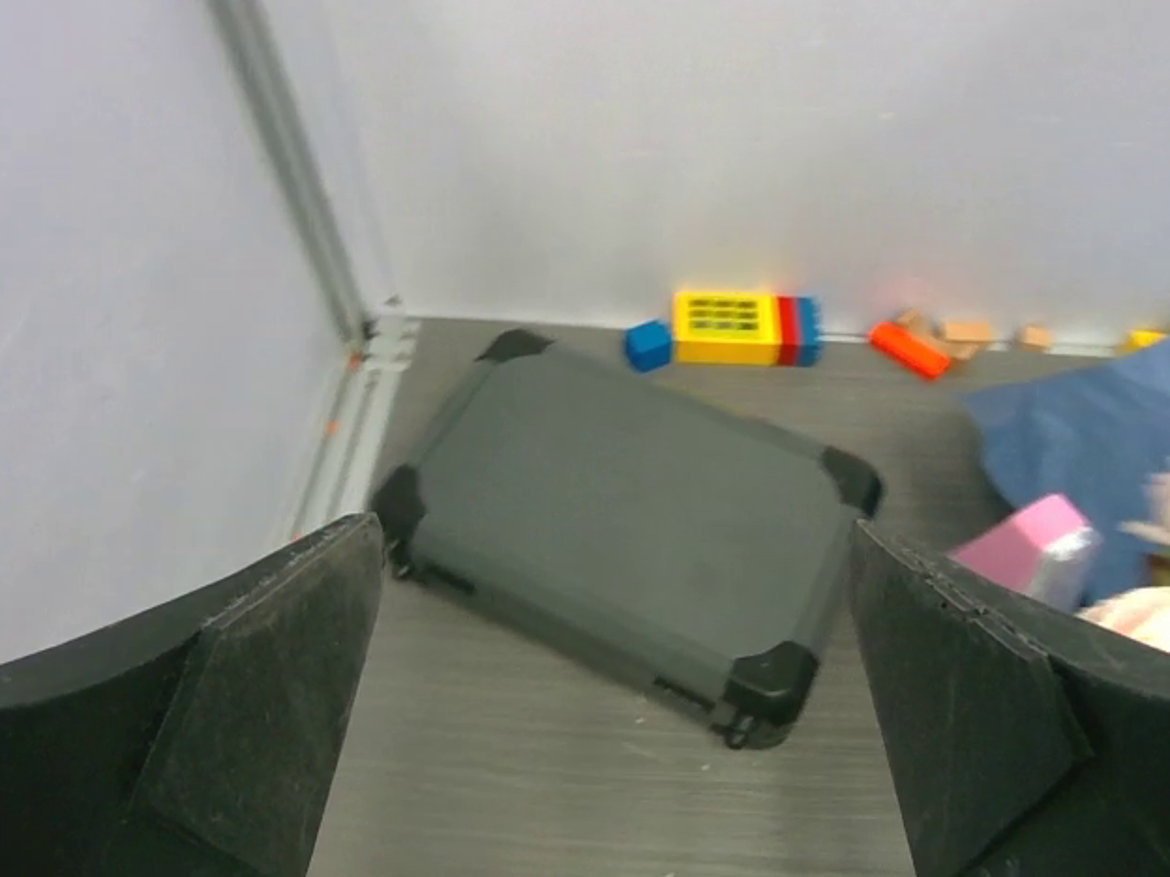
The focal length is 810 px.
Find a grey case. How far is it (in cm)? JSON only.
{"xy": [623, 516], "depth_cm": 57.5}
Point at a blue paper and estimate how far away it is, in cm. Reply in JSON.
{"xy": [1086, 428], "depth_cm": 71.8}
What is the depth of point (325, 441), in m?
0.771
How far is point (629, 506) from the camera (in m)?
0.581
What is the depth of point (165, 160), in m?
0.533
